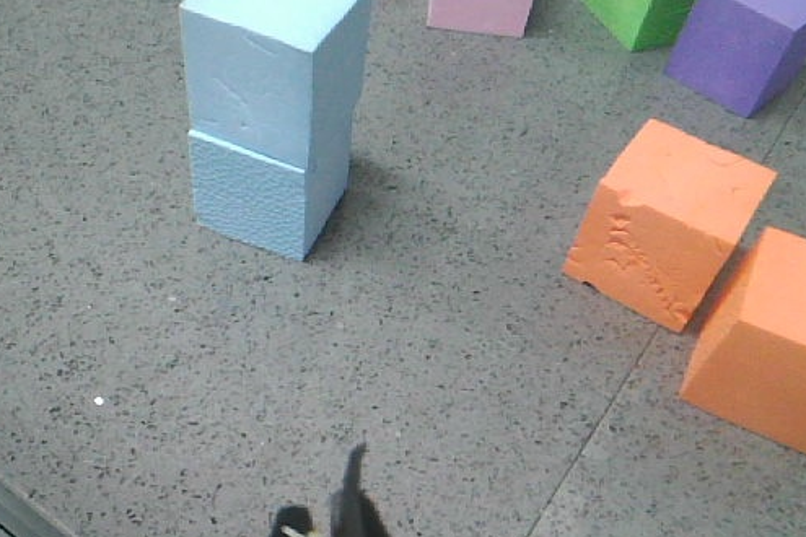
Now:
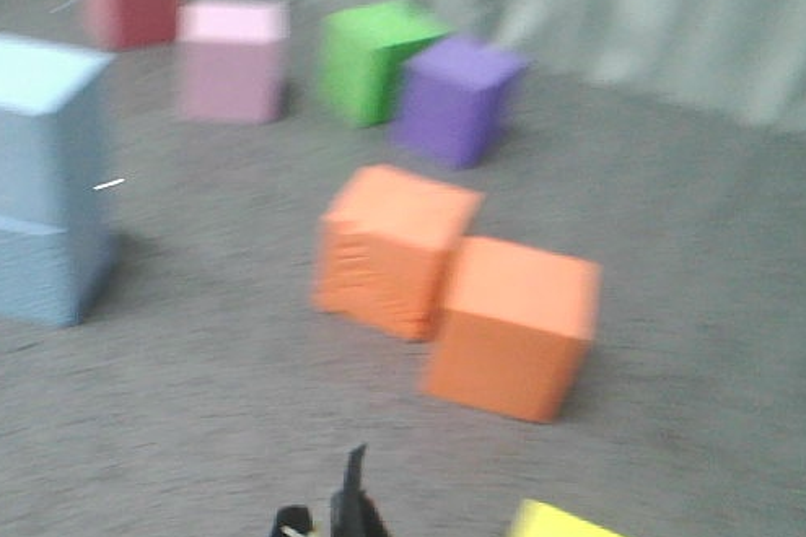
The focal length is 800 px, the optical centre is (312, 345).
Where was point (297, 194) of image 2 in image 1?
[550, 130]
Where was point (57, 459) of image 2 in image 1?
[289, 409]
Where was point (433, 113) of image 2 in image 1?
[726, 48]
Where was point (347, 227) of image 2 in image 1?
[626, 197]
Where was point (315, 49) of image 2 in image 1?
out of view
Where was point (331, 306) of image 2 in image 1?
[579, 275]
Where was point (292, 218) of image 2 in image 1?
[542, 160]
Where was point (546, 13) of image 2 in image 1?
out of view
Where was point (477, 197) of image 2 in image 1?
[760, 157]
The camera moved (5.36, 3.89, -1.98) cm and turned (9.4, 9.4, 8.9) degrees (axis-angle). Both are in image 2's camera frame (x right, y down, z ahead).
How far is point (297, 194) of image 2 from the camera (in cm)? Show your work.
Match in image 1: (550, 130)
Lens distortion: small
Corrected for the turn = (550, 130) rotated by (-9.4, -9.4, -8.9) degrees = (384, 248)
Disparity in x = 384 − 297 = 87 px
Pixels from centre = 384 − 312 = 72 px
Depth = (focal length × move right − pixels from centre × move ahead) ÷ disparity = (800 × 5.36 − 72 × (-1.98)) ÷ 87 = (4288 − (-142.56)) ÷ 87 = 4430.56 ÷ 87 = 50.9 cm
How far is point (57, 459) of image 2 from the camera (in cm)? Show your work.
Match in image 1: (289, 409)
Lens distortion: small
Corrected for the turn = (289, 409) rotated by (-9.4, -9.4, -8.9) degrees = (175, 560)
Disparity in x = 175 − 57 = 118 px
Pixels from centre = 175 − 312 = -137 px
Depth = (focal length × move right − pixels from centre × move ahead) ÷ disparity = (800 × 5.36 − (-137) × (-1.98)) ÷ 118 = (4288 − 271.26) ÷ 118 = 4016.74 ÷ 118 = 34.0 cm
